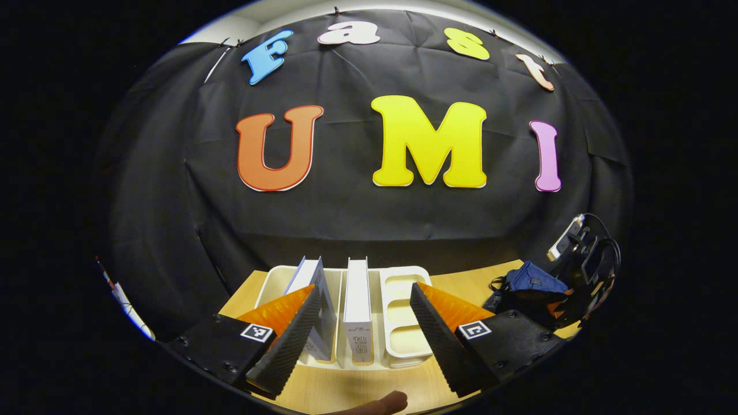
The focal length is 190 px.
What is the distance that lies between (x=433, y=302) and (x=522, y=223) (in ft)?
2.090

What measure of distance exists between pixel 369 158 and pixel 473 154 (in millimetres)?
289

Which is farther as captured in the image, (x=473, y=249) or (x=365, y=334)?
(x=473, y=249)

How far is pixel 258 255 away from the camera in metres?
0.533

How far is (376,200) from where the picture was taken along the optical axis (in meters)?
0.472

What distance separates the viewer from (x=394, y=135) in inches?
16.50

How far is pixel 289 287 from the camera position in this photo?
218 millimetres

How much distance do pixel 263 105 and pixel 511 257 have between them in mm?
1069

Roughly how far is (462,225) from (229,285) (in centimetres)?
95.6

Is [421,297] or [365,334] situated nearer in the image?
[421,297]

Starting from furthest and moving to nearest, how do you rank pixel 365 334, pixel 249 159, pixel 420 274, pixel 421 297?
pixel 249 159 → pixel 420 274 → pixel 365 334 → pixel 421 297

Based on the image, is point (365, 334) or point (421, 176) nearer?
point (365, 334)

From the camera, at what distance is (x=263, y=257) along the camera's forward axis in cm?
53.5

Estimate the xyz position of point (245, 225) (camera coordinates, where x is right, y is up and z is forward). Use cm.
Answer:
(-39.6, -5.9, 49.5)

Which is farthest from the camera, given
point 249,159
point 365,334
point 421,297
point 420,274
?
point 249,159

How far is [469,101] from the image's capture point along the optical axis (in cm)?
38.1

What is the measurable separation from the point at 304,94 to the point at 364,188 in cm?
35.7

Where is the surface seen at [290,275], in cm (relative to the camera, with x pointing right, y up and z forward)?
(-16.5, -15.9, 34.3)

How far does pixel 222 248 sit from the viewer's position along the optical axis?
20.85 inches

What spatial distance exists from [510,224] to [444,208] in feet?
0.916

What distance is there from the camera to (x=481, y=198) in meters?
0.454

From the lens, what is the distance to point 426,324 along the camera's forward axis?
0.313ft

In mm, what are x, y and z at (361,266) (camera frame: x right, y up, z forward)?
(-10, -104, 285)
